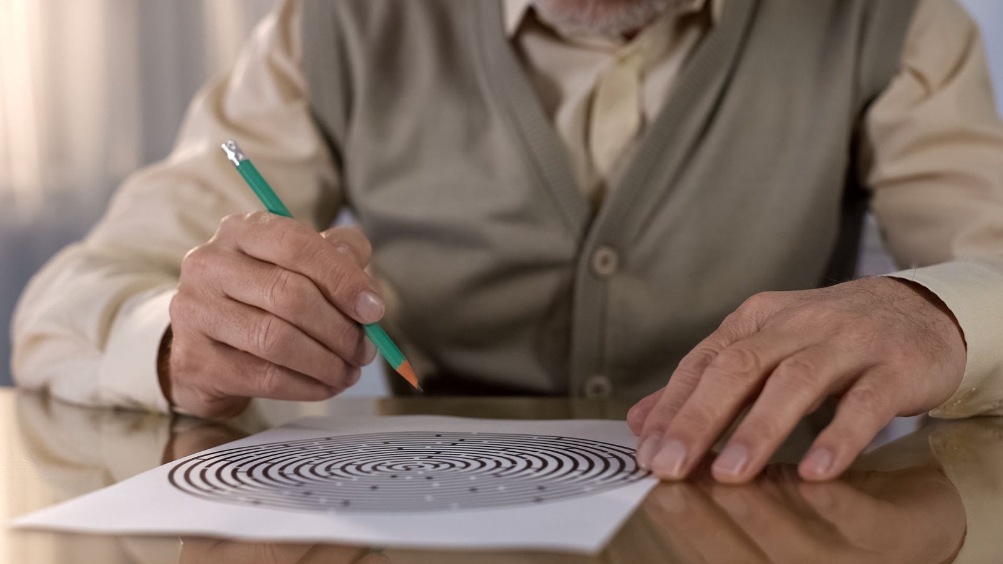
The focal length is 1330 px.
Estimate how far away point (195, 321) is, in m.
0.71
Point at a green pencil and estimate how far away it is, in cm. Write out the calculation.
Position in the image: (283, 211)
Edge pixels: (225, 143), (419, 390)
Span in the image = √((419 - 225)² + (390 - 143)²) = 314 px
Physical span ≈ 16.7 cm
Depth = focal length · physical span / span in the image = 1330 · 16.7 / 314 = 70.7 cm
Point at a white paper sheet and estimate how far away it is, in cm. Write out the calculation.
Position in the image: (385, 485)
Edge pixels: (19, 521), (646, 475)
Span in the image = √((646 - 19)² + (521 - 475)²) = 629 px
Physical span ≈ 27.1 cm
Depth = focal length · physical span / span in the image = 1330 · 27.1 / 629 = 57.3 cm
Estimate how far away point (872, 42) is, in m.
0.94
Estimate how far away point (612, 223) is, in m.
0.92
